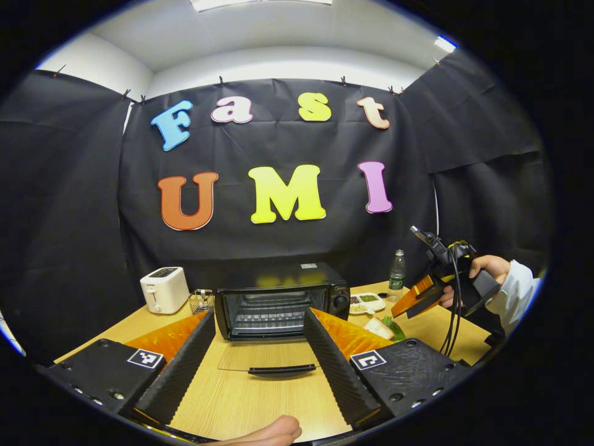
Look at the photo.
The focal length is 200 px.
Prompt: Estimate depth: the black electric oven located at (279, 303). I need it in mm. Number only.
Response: 586

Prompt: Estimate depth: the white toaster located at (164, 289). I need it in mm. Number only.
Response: 495

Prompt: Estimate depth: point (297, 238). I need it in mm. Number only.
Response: 834

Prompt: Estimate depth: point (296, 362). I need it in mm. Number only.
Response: 340

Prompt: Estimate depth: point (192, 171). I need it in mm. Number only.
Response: 790

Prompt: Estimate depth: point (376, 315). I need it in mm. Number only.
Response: 522

